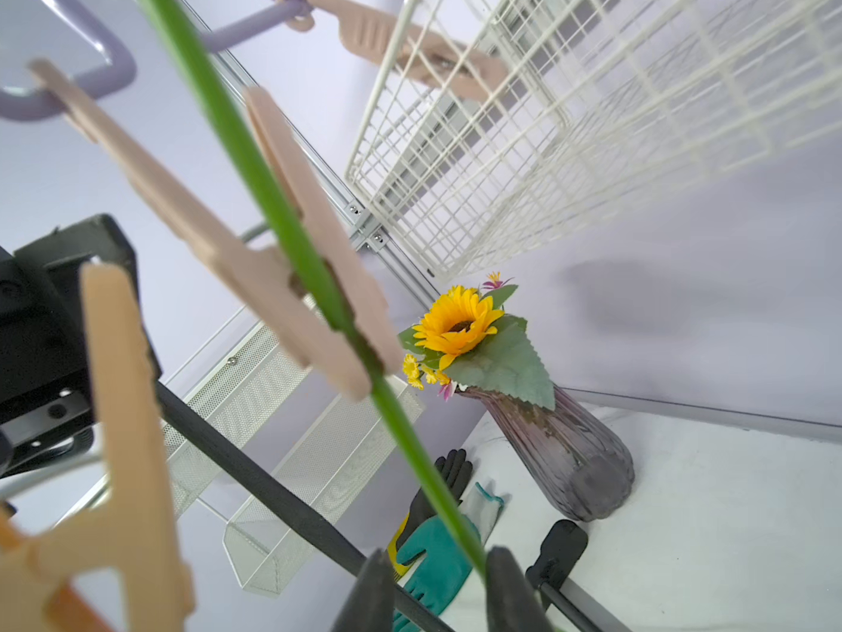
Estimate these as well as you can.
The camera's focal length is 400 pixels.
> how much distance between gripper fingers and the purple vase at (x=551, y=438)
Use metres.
Roughly 0.336 m.
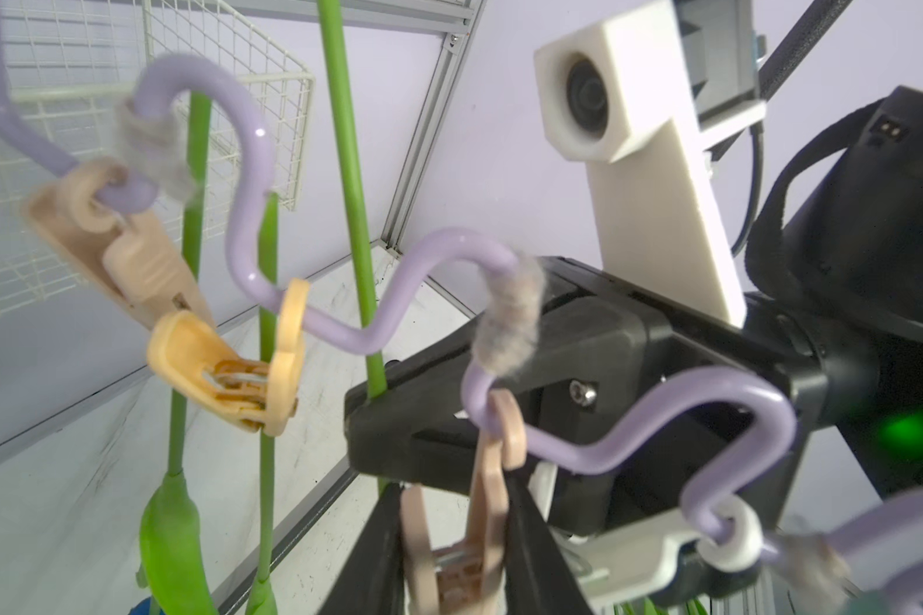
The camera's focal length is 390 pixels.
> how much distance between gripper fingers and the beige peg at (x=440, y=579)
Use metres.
Roughly 0.018 m.
